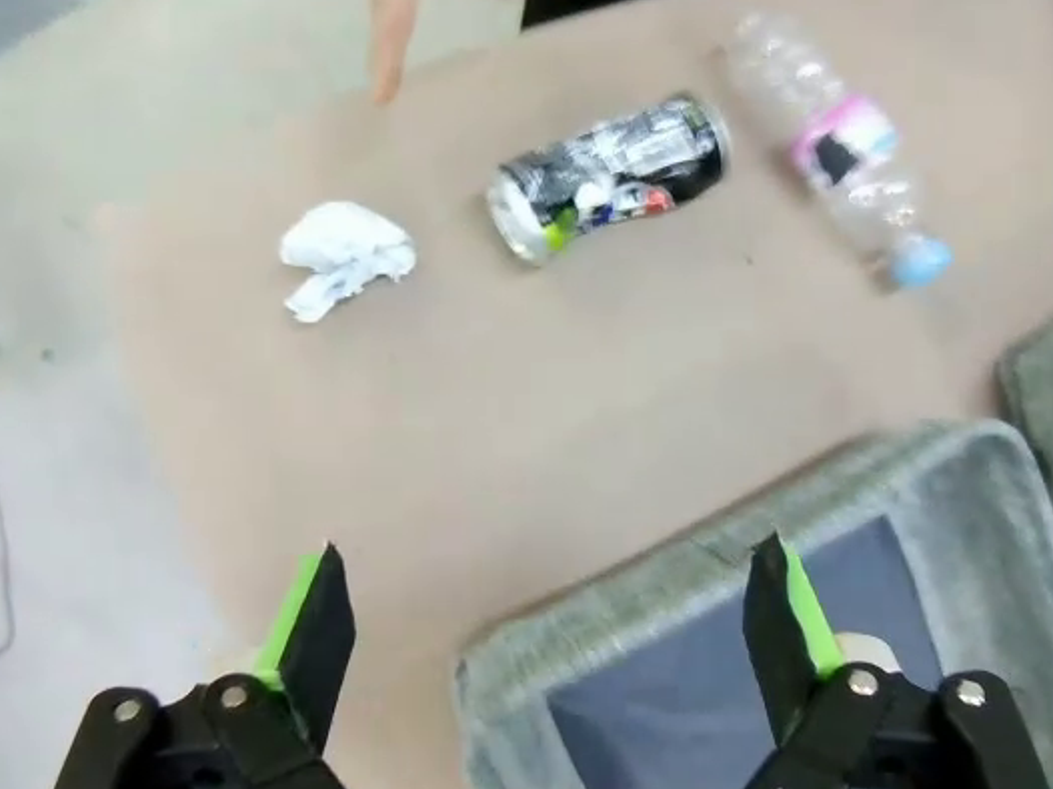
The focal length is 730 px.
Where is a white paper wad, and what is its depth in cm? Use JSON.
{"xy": [343, 255], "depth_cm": 33.8}
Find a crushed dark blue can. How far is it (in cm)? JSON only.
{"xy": [609, 181], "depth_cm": 33.5}
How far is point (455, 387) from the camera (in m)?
0.35
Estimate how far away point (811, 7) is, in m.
0.41
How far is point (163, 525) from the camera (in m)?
1.16
